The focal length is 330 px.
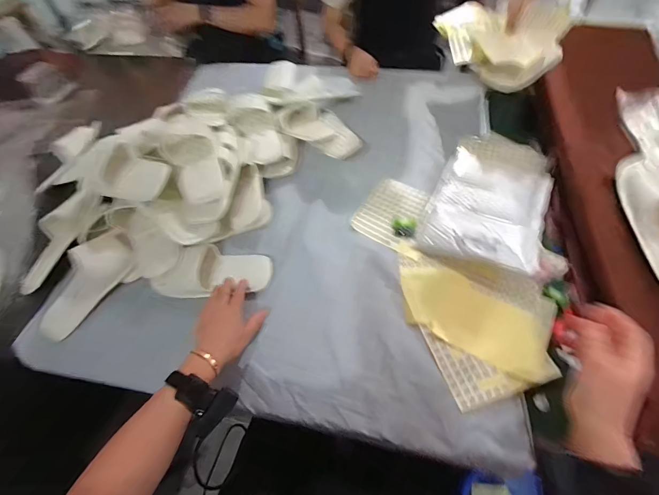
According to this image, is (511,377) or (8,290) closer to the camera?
(511,377)

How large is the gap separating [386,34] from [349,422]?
4.415 feet

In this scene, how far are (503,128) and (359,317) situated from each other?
636mm

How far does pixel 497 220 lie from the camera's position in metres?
0.64

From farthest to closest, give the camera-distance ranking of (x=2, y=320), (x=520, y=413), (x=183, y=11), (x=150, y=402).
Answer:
(x=183, y=11)
(x=2, y=320)
(x=520, y=413)
(x=150, y=402)

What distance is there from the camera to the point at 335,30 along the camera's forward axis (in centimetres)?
114.3

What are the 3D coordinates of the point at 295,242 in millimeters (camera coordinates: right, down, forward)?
(-70, -10, 662)

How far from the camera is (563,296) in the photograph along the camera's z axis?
56.8 centimetres

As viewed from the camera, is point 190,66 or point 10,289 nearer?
point 10,289

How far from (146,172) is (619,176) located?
912 mm

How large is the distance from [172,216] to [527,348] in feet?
2.19

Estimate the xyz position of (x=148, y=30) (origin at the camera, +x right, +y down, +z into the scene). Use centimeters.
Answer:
(-70.3, -83.8, 126.2)

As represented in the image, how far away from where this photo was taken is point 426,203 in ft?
2.29

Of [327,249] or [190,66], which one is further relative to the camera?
[190,66]

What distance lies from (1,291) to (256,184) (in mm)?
532

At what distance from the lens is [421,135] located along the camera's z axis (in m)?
0.81

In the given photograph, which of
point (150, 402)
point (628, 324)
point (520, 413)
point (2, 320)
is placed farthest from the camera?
point (2, 320)

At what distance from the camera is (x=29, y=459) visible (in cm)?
60.5

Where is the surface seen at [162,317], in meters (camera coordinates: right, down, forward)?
(-0.364, 0.153, 0.709)

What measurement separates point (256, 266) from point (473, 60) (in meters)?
0.67

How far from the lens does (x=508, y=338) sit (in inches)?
20.66

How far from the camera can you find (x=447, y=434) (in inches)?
19.15

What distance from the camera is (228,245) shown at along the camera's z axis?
0.67 metres
